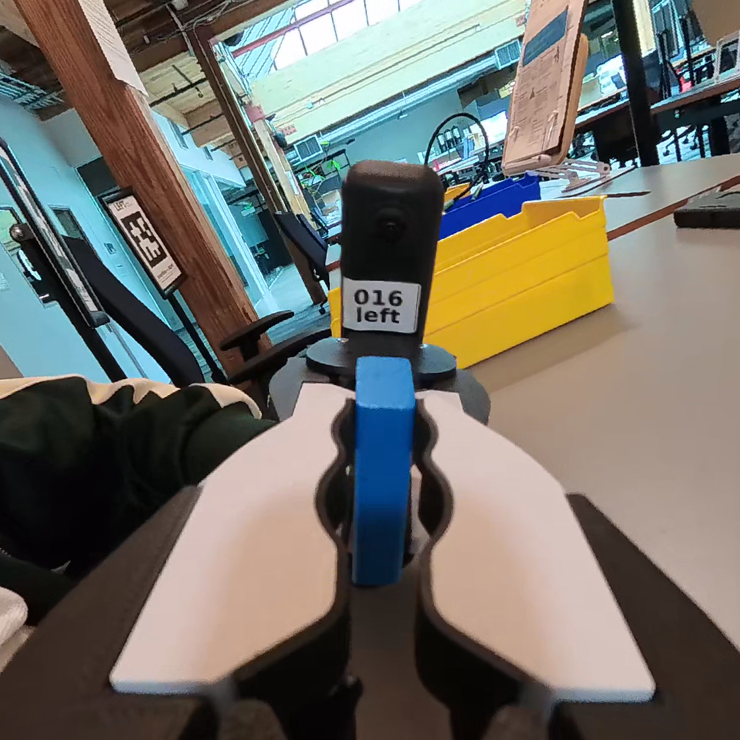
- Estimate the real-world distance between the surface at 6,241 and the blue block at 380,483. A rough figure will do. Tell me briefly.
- Looks like 518 cm.
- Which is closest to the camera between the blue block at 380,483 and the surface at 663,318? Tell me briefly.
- Closer: the blue block at 380,483
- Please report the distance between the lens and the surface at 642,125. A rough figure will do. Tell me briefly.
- It's 156 cm away.
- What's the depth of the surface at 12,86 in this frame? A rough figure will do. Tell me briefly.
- Approximately 501 cm.
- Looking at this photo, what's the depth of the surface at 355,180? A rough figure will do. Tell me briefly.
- 24 cm, roughly.
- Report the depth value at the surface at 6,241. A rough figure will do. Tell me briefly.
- Estimated at 438 cm.
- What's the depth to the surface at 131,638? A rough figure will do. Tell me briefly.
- 7 cm or so.
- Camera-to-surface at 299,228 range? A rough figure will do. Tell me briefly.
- 264 cm or so.
